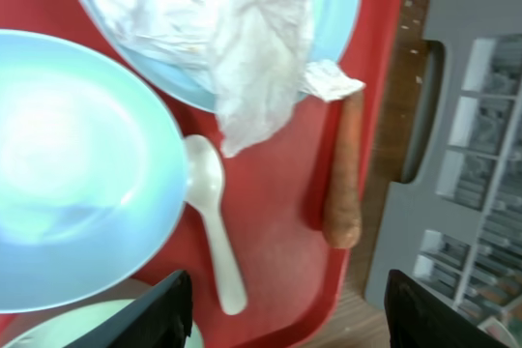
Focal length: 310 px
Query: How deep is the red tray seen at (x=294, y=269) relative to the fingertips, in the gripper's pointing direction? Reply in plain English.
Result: Only counting the approach direction, the red tray seen at (x=294, y=269) is forward of the fingertip plane by 6.3 in.
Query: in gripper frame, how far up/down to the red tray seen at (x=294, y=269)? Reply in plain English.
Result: The up/down offset of the red tray seen at (x=294, y=269) from the tool axis, in the tool frame, is 5.6 in down.
